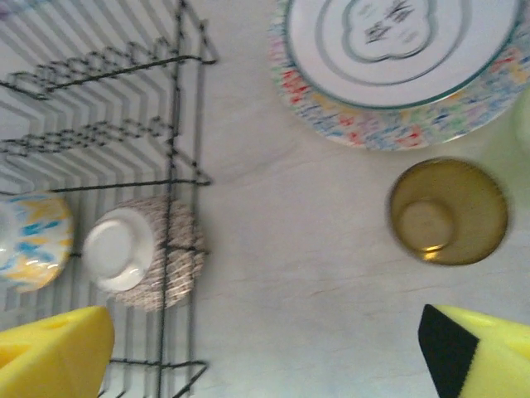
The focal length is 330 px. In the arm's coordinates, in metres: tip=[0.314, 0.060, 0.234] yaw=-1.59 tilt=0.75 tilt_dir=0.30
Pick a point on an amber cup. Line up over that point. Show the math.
Amber cup: at (449, 211)
Going straight down, the gripper lands at: (333, 293)
Gap right in the picture ≈ 0.104 m
Gap up in the picture ≈ 0.069 m
Picture right, in the arm's axes = (cos(yaw), sin(yaw)) = (cos(-1.59), sin(-1.59)) = (-0.019, -1.000)
Picture up, in the arm's axes = (-sin(yaw), cos(yaw)) = (1.000, -0.019)
Move = gap right × picture right + gap up × picture up = 0.104 × (-0.019, -1.000) + 0.069 × (1.000, -0.019) = (0.067, -0.105) m
Target = tip + move = (0.314, 0.060) + (0.067, -0.105) = (0.381, -0.045) m
Length of the move = √(0.067² + (-0.105)²) = 0.125 m
Lined up before the move (within 0.02 m)? 0.125 ≥ 0.02, so no
